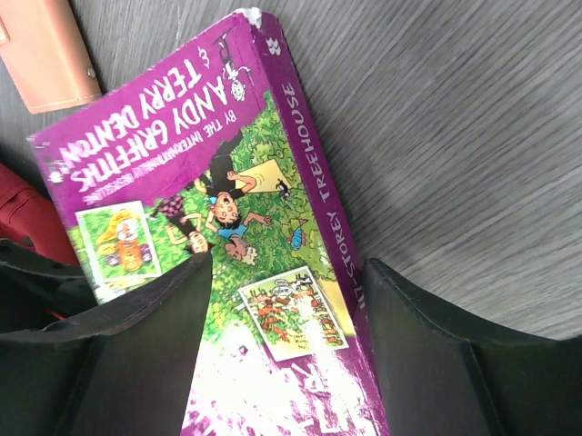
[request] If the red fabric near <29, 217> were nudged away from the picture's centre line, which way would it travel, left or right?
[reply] left
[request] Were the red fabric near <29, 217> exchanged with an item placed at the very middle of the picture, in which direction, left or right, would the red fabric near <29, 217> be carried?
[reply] right
